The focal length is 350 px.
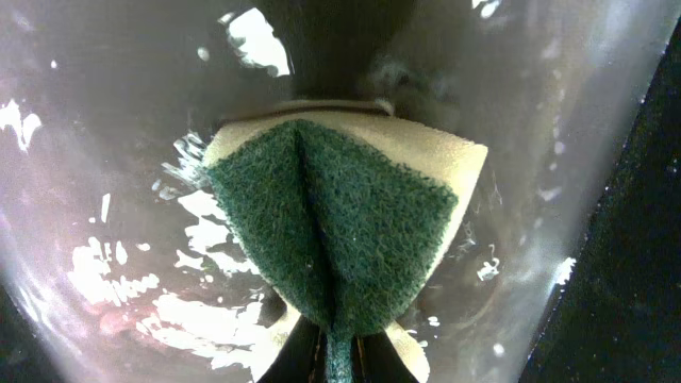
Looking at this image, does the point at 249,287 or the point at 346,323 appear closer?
the point at 346,323

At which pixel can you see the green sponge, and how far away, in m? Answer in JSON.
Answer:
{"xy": [335, 234], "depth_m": 0.076}

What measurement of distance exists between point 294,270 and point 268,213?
0.55 inches

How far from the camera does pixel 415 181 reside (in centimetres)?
6.5

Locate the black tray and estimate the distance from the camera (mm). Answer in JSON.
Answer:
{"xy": [96, 127], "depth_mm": 85}

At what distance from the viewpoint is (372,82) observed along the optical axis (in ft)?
0.265

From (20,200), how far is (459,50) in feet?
0.396

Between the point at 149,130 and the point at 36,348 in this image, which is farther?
the point at 36,348

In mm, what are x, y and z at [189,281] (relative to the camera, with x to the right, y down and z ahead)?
(-47, 29, 109)

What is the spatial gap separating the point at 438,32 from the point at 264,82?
0.041 meters

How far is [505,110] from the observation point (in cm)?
8.4

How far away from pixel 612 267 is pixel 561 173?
0.029 meters

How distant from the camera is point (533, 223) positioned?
0.101 m

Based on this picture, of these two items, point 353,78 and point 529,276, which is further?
point 529,276

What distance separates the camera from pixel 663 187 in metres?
0.078

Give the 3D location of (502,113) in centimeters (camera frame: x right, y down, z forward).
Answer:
(4.1, -1.9, 8.5)

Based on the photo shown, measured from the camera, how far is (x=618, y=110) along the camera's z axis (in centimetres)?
8.4

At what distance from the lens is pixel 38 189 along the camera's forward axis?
93mm

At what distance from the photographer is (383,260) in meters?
0.072
